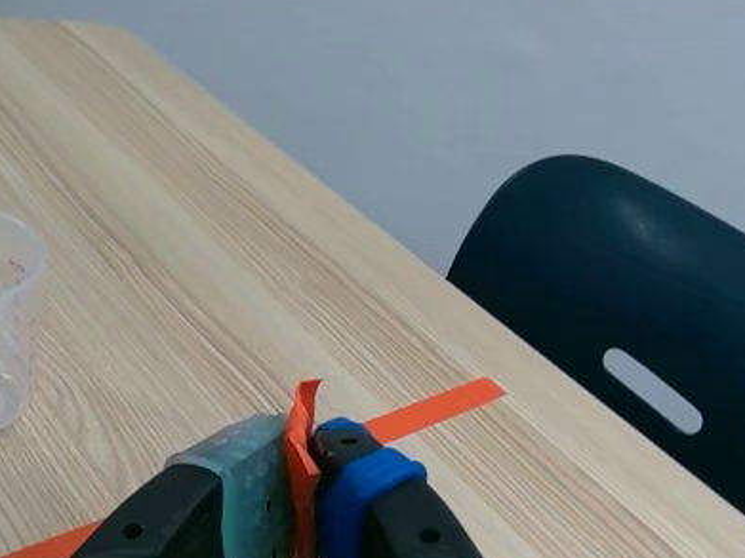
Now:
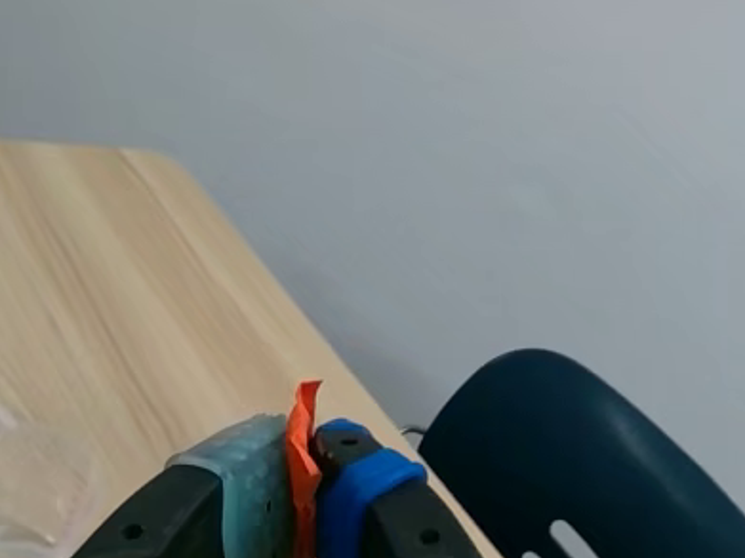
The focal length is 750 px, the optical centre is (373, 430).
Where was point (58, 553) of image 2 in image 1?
[8, 377]
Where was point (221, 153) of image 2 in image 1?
[179, 40]
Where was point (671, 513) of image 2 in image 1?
[743, 306]
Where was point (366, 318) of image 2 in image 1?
[363, 208]
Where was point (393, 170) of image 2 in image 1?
[368, 26]
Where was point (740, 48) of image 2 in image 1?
out of view
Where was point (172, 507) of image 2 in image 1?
on the gripper
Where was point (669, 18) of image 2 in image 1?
out of view
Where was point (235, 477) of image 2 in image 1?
on the gripper
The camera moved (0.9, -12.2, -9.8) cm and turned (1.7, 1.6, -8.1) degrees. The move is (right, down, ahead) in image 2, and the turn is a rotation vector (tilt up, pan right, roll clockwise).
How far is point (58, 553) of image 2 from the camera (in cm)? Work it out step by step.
Match in image 1: (8, 377)
Lens distortion: small
Without the rotation = (8, 377) rotated by (-1.7, -1.6, 8.1) degrees = (-7, 346)
Shift in y = 346 − 553 = -207 px
Pixels from centre = 346 − 430 = -84 px
Depth = (focal length × move down − pixels from centre × move ahead) ÷ shift = (750 × (-12.2) − (-84) × (-9.8)) ÷ (-207) = (-9150 − 823.2) ÷ (-207) = -9973.2 ÷ (-207) = 48.2 cm
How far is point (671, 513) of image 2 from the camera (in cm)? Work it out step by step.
Match in image 1: (743, 306)
Lens distortion: small
Without the rotation = (743, 306) rotated by (-1.7, -1.6, 8.1) degrees = (728, 381)
Shift in y = 381 − 513 = -132 px
Pixels from centre = 381 − 430 = -49 px
Depth = (focal length × move down − pixels from centre × move ahead) ÷ shift = (750 × (-12.2) − (-49) × (-9.8)) ÷ (-132) = (-9150 − 480.2) ÷ (-132) = -9630.2 ÷ (-132) = 73.0 cm
